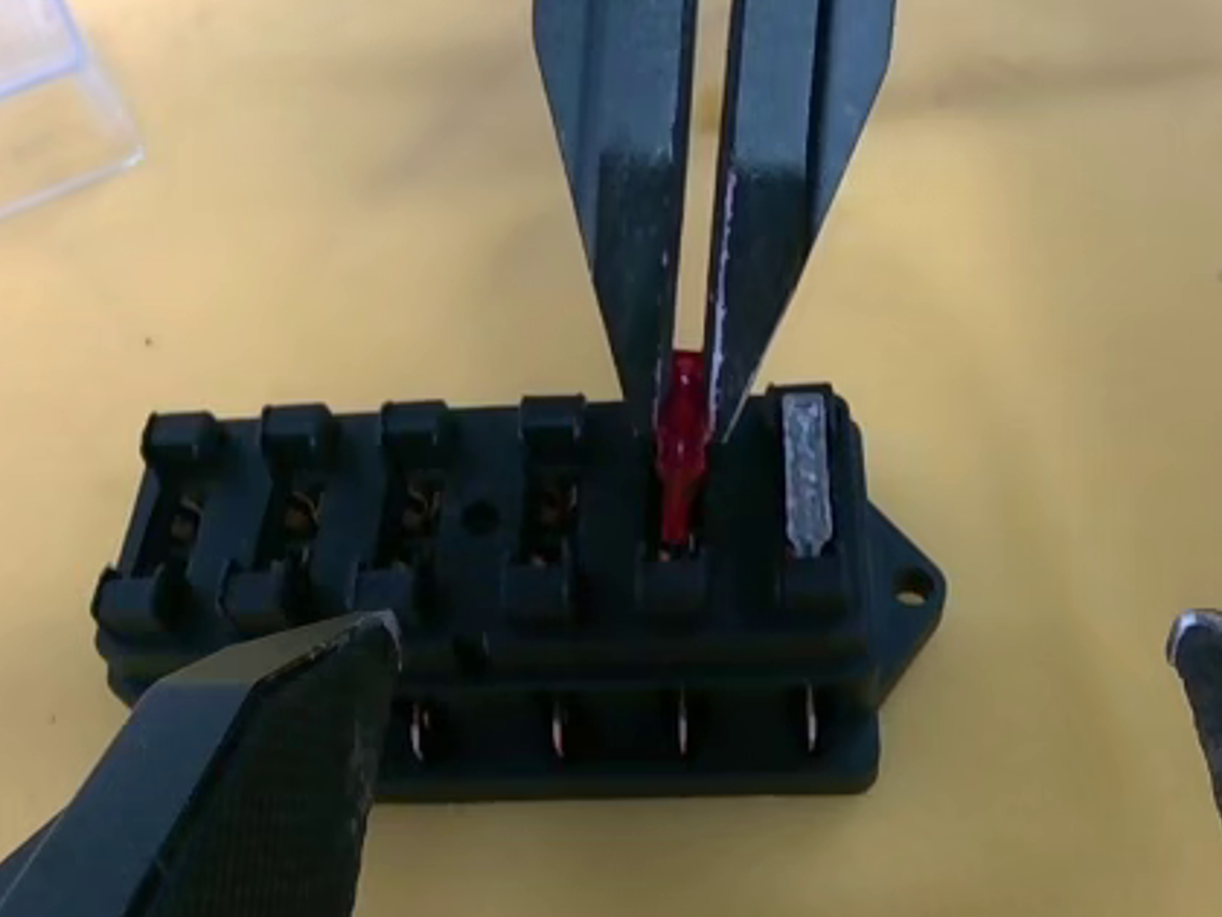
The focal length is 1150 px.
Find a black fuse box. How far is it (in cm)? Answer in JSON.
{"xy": [490, 592], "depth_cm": 12.9}
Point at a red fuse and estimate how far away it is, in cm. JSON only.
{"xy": [682, 435], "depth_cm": 12.0}
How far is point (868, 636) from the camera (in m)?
0.125
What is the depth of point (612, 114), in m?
0.109
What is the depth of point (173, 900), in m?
0.061
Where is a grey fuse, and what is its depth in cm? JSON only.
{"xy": [810, 470], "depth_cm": 12.9}
